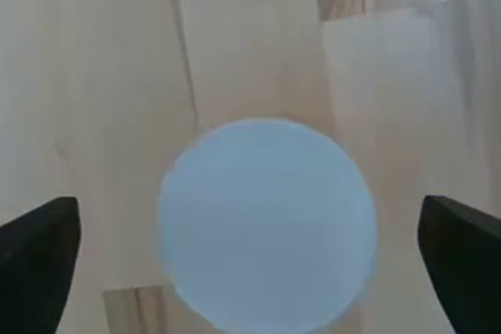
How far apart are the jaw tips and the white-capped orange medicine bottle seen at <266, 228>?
About 7mm

